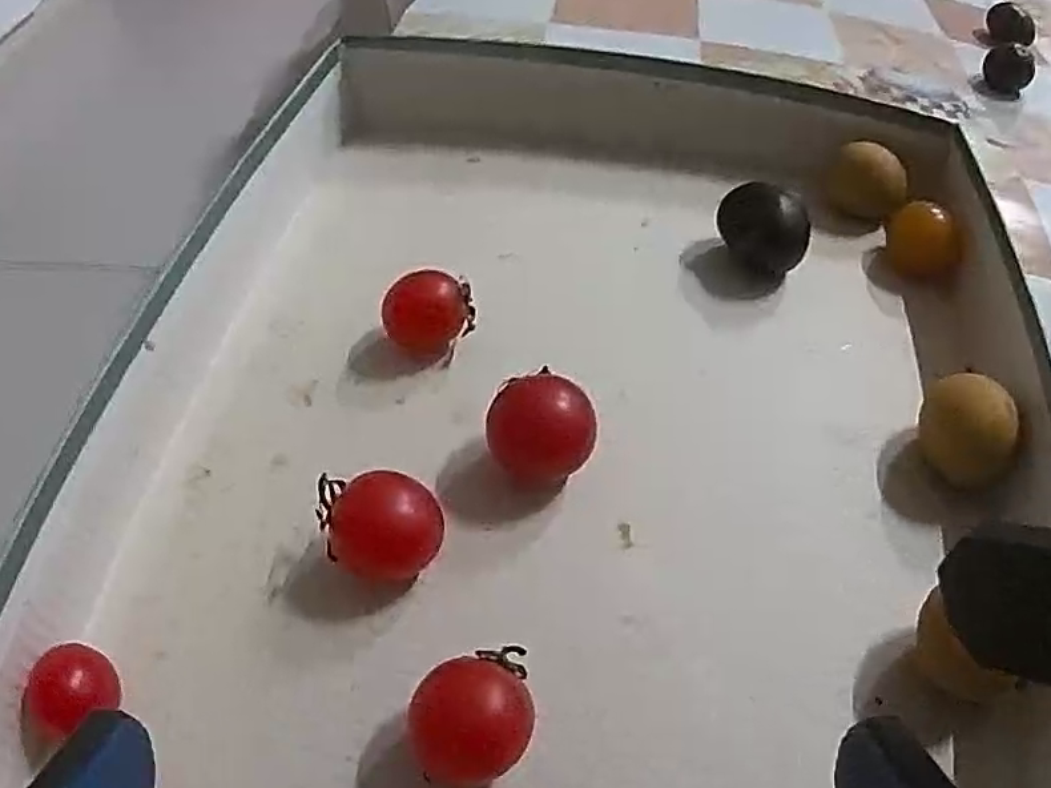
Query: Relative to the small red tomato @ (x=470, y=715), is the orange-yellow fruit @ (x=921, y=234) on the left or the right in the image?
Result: right
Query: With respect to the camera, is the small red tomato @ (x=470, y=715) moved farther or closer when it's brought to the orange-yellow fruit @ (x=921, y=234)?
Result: farther
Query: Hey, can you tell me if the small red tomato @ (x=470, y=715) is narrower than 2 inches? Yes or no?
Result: yes
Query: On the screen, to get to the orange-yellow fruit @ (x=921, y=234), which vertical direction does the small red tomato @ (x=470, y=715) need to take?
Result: up
